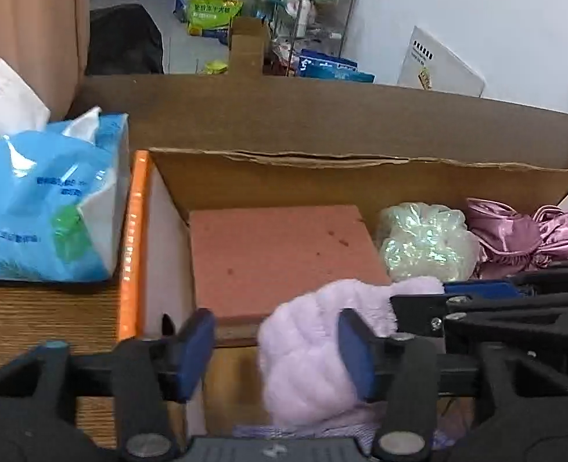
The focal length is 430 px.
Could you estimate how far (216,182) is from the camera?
8.87 inches

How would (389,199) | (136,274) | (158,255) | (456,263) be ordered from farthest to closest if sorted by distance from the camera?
(389,199) → (456,263) → (158,255) → (136,274)

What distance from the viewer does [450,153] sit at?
1.296ft

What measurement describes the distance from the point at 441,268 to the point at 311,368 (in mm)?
103

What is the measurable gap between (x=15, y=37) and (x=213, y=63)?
2.035m

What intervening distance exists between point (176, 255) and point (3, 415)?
0.490 ft

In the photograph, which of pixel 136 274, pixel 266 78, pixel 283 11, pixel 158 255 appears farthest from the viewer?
pixel 283 11

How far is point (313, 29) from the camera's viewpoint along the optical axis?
72.73 inches

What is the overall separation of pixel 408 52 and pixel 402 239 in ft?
4.384

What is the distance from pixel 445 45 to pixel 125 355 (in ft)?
4.452

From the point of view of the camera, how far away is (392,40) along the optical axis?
1.481 m

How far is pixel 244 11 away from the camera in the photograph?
7.548 ft

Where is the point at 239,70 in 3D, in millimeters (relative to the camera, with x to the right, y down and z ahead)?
(-207, -749, 1923)

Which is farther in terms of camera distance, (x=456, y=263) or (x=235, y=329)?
(x=456, y=263)

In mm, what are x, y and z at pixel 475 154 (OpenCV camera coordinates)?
(194, -76, 404)

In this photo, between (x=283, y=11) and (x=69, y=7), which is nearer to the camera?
(x=69, y=7)

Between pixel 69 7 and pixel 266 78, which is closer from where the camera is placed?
pixel 69 7

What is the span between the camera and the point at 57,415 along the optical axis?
0.212ft

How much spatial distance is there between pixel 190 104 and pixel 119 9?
644 millimetres

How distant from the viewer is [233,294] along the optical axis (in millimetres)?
201

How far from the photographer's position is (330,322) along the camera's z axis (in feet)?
0.564

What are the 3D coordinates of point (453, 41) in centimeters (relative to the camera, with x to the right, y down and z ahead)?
(51.4, -56.6, 114.7)

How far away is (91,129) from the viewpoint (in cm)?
21.1
